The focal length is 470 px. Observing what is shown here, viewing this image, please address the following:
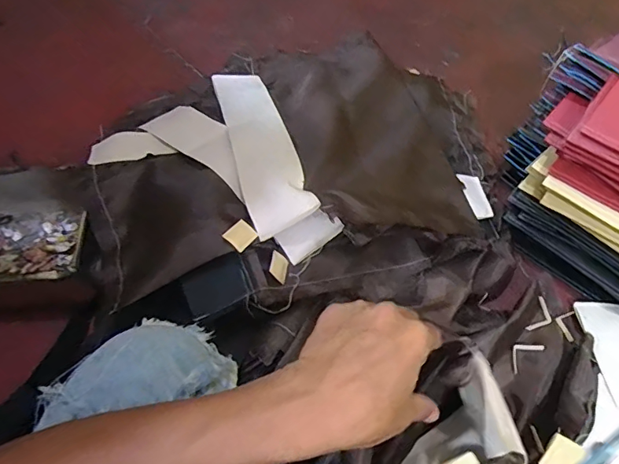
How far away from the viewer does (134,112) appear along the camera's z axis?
0.84m

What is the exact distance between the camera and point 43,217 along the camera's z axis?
2.522 feet

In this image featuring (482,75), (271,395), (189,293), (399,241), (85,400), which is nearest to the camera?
(271,395)

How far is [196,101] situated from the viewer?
0.75m

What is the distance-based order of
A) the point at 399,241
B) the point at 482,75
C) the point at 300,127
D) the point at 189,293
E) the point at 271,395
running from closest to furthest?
the point at 271,395 < the point at 189,293 < the point at 399,241 < the point at 300,127 < the point at 482,75

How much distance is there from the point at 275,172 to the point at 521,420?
39.4 cm

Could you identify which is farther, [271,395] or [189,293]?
[189,293]

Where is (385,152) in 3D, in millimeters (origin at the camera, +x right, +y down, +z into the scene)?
(103, -108, 640)

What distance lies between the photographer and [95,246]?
24.54 inches

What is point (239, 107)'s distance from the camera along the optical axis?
0.72 metres

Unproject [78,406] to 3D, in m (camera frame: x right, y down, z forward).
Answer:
(-0.163, 0.124, 0.351)

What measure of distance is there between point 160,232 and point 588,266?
0.55m

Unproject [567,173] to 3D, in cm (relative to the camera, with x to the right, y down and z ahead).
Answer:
(31.4, -7.1, 55.3)

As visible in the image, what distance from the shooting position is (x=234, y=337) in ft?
1.73

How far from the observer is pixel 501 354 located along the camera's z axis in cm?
55.2

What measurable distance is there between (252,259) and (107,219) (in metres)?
0.21

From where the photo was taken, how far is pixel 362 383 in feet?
0.91

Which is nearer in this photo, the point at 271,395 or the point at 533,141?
the point at 271,395

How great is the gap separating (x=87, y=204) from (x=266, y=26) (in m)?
0.59

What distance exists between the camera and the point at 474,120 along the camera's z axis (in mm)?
804

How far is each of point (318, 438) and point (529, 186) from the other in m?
0.50

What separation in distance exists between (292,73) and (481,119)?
34.2 cm

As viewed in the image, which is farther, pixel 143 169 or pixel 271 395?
pixel 143 169
